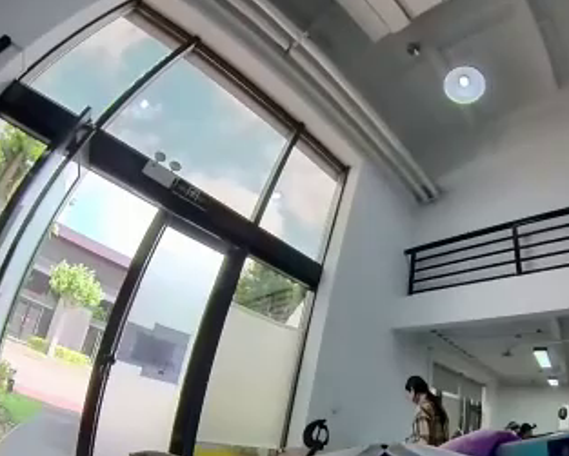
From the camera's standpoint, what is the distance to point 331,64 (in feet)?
10.843

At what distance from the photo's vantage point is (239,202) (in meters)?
3.067

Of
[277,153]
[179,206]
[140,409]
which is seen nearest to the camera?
[140,409]

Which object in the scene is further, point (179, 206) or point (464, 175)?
point (464, 175)

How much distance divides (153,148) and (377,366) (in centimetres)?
329.3

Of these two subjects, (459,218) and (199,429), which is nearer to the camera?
(199,429)

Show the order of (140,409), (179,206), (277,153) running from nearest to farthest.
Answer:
1. (140,409)
2. (179,206)
3. (277,153)

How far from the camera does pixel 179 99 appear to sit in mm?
3099

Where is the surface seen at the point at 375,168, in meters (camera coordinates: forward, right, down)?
(4.188, 1.333, -0.966)

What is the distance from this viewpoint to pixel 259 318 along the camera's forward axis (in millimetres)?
2700

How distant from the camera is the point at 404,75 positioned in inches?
158.88

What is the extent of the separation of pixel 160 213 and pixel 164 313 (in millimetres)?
855

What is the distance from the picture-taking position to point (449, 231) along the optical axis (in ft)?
11.443

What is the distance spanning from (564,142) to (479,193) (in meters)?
1.480

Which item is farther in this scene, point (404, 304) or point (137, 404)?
point (404, 304)

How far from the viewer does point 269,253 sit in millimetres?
2934

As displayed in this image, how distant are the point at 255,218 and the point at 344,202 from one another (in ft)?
4.284

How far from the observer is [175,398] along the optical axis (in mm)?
2003

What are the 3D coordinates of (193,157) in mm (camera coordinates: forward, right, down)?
(2970, -918, -723)

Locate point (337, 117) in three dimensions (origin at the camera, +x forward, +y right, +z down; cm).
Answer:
(386.0, 65.3, -155.0)

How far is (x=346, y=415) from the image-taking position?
7.721ft

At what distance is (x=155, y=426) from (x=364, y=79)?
5157 millimetres

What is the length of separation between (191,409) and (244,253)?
4.884ft
